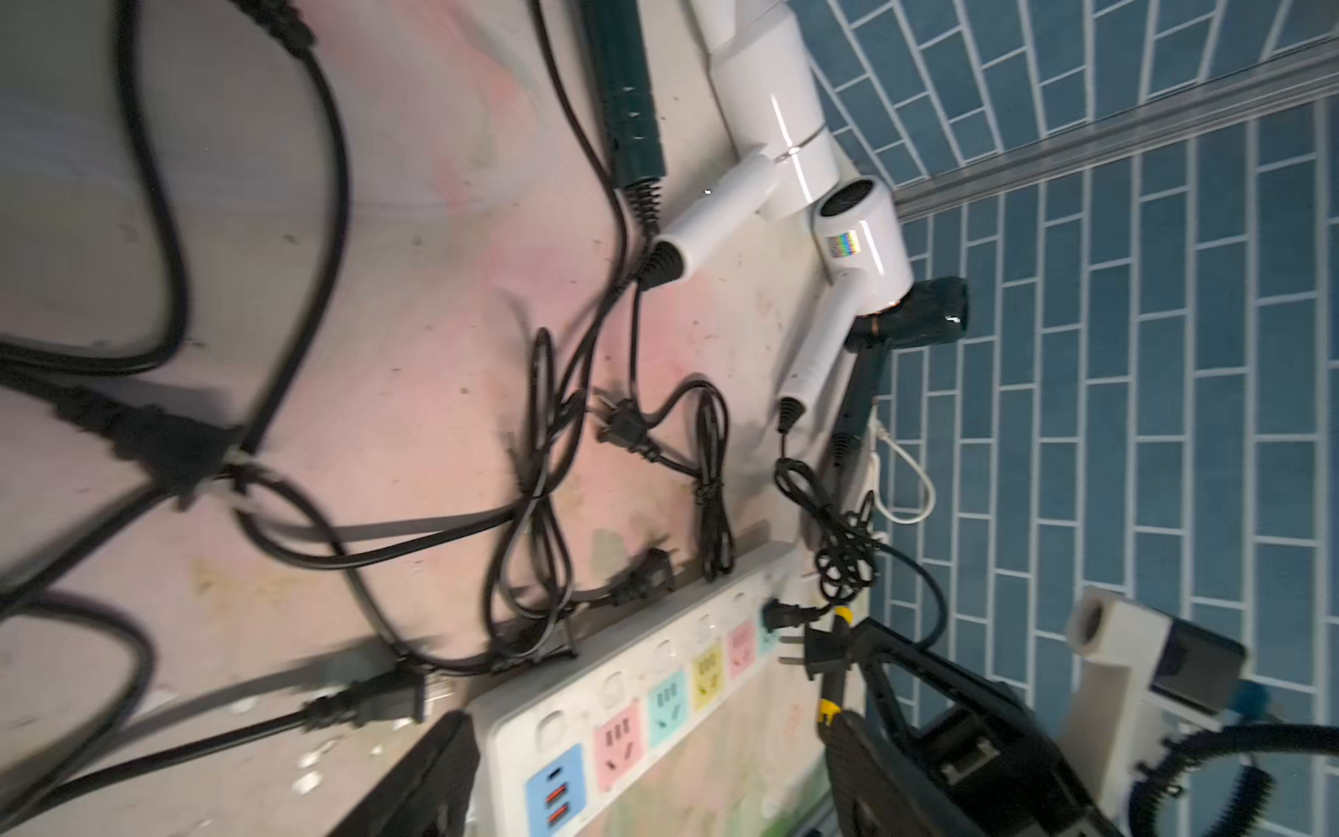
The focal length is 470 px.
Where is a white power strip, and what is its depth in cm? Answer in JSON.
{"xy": [574, 727], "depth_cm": 23.6}
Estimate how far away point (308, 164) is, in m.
0.18
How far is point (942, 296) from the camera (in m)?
0.48
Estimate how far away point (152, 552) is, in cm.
14.9
